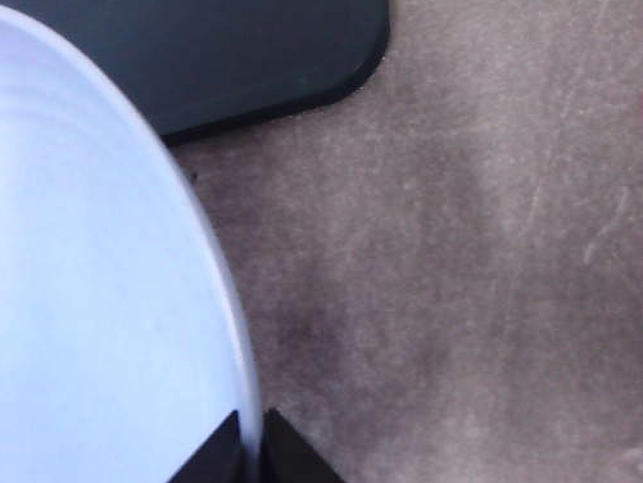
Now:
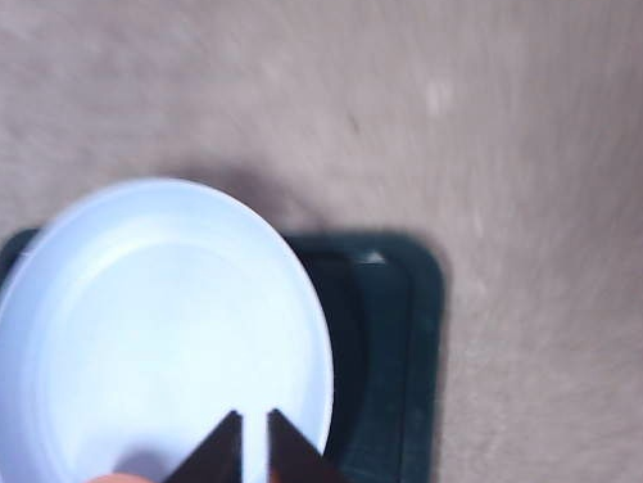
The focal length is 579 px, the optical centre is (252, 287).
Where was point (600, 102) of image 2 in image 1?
out of view
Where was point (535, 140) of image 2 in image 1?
out of view
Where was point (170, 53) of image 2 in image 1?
out of view
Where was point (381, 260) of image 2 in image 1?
out of view
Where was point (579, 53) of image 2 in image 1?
out of view
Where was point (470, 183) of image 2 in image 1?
out of view
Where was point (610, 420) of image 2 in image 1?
out of view
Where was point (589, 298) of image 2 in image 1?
out of view
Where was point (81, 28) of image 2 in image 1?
out of view
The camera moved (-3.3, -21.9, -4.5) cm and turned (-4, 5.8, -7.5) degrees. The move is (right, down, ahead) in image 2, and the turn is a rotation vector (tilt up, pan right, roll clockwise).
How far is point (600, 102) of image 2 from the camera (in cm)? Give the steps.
In image 1: out of view, so can't triangulate
Depth ≈ 25.3 cm
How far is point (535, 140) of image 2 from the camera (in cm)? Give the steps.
In image 1: out of view, so can't triangulate
Depth ≈ 26.1 cm
